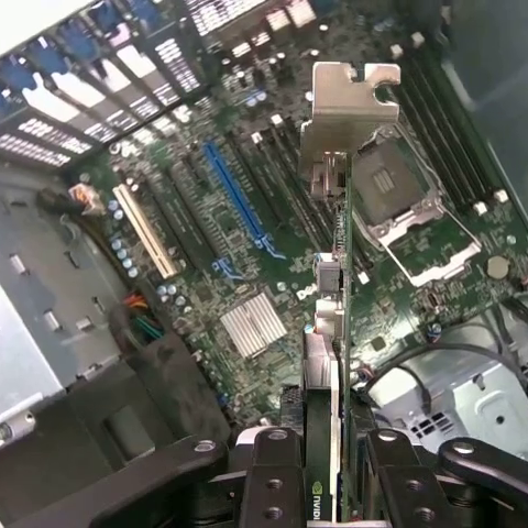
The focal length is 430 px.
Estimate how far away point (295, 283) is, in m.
0.376
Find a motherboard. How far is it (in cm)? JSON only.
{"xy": [215, 224], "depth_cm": 37.2}
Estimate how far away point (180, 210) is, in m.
0.370
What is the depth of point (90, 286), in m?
0.320
